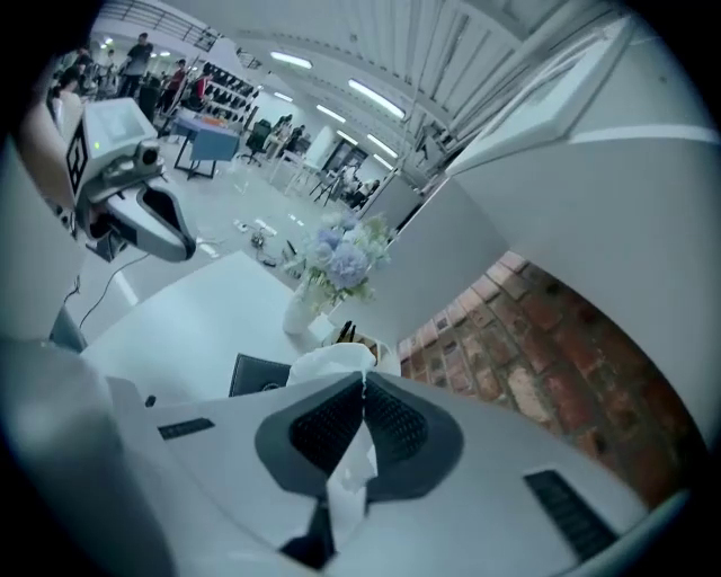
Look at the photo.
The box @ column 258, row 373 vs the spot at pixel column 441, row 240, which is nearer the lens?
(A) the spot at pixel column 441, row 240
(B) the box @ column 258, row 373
(B) the box @ column 258, row 373
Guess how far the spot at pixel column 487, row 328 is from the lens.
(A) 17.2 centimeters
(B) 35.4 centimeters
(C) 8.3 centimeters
(B) 35.4 centimeters
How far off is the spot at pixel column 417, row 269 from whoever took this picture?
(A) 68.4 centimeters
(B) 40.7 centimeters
(B) 40.7 centimeters
